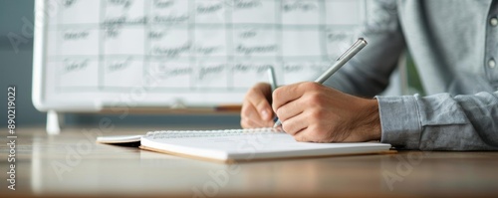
If I'm looking through this camera, how far away is the pen @ (338, 64), in cm?

about 97.6 cm

So how far away from us is the rolled-up cuff @ (399, 121) in this picture, in cm?

about 92.3 cm

The spiral notebook @ (243, 143) — depth, in cm?

about 88.3 cm

Report the point-to-point distance between the spiral notebook @ (243, 143) and the rolled-up cuff @ (399, 121). Use cm.

about 17.4 cm

Say the depth of the notebook spiral binding @ (208, 132). Use cm.

about 100.5 cm

What's farther from the viewpoint: point (453, 132) or point (256, 96)?

point (256, 96)

